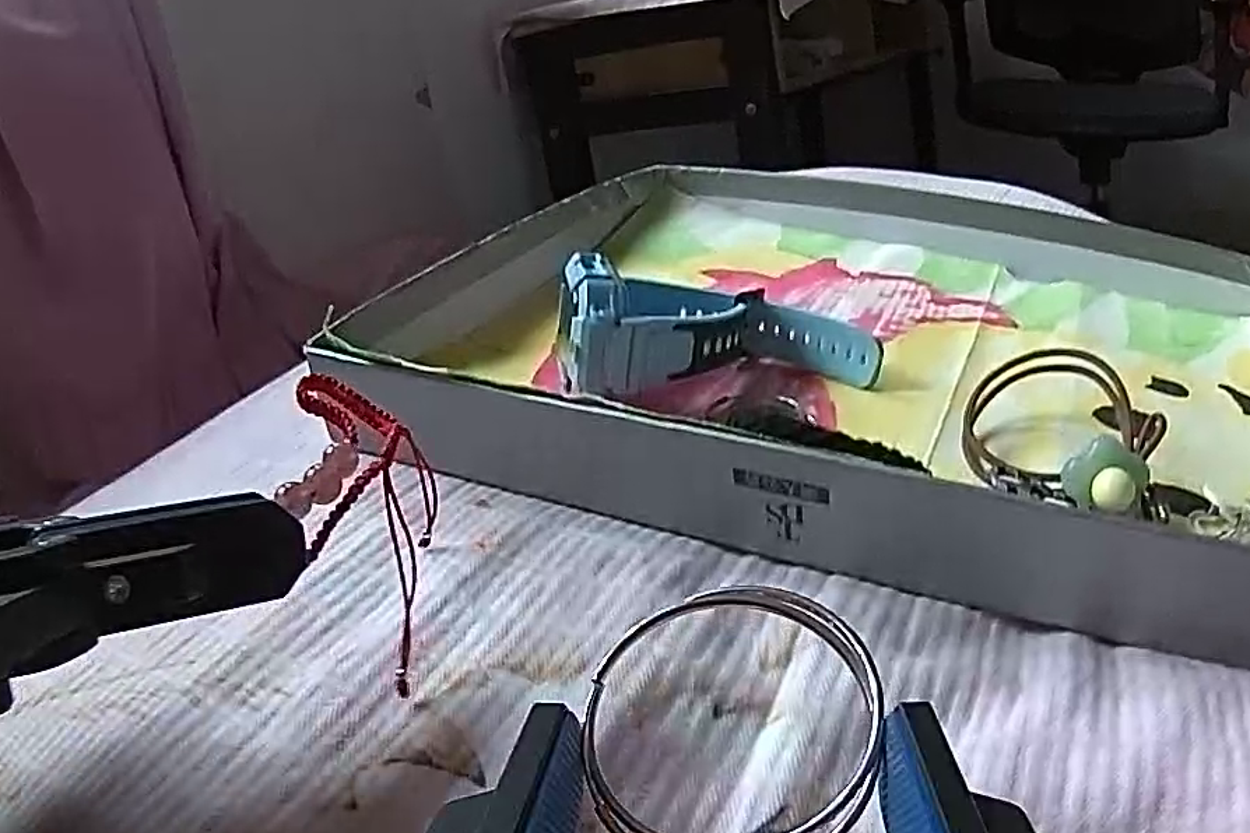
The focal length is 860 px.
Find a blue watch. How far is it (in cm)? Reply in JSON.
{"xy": [632, 337], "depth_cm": 25.5}
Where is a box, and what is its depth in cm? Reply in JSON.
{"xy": [1045, 565], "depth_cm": 18.1}
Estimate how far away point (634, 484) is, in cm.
21.8
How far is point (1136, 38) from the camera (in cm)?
144.4
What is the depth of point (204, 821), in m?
0.136
